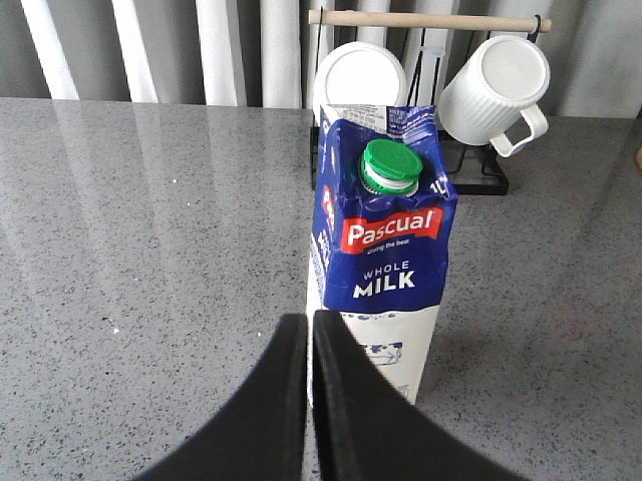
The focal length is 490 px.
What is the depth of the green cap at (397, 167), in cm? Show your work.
Real size: about 2.9 cm
Edge pixels: (361, 163), (420, 171)
Apparent size = sqrt((420 - 361)^2 + (171 - 163)^2) = 60 px
Distance = focal length * real size / apparent size = 490 * 2.9 / 60 = 23.7 cm
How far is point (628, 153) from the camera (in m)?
0.654
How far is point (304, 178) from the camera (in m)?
0.577
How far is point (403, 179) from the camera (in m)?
0.238
